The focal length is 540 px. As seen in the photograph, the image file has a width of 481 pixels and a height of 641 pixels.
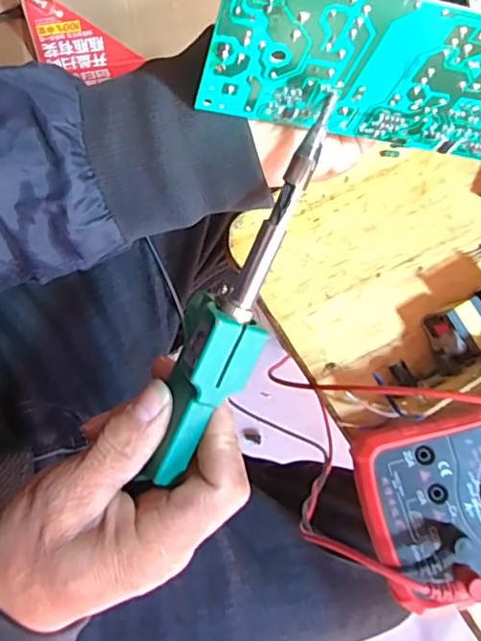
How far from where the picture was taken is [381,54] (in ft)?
0.63

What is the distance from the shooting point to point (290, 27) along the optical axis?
0.18m

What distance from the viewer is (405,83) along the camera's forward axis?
207 millimetres

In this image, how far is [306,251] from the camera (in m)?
0.35

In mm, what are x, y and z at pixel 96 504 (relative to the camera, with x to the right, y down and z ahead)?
(-64, 76, 245)

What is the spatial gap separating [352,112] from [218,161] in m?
0.06

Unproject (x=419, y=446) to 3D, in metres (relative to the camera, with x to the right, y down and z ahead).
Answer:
(0.090, 0.060, 0.300)

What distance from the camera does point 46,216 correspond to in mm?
231

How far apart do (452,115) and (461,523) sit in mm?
197

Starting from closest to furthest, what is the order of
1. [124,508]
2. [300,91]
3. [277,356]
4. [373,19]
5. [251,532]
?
[373,19], [300,91], [124,508], [251,532], [277,356]

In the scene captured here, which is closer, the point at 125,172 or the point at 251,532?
the point at 125,172

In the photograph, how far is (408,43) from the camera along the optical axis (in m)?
0.19

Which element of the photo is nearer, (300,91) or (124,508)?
(300,91)

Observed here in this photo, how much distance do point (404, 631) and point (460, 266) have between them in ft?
2.24

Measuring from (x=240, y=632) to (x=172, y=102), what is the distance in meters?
0.40

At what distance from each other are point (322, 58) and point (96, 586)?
0.23 meters

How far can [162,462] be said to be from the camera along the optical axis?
0.25 m

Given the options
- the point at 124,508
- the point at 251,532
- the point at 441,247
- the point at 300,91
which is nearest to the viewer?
the point at 300,91

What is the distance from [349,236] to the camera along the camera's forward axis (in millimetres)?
351

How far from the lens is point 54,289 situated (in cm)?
41.2

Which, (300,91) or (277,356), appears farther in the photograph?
(277,356)

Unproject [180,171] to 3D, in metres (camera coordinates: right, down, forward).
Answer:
(-0.027, -0.067, 0.231)

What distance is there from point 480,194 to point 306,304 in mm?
138
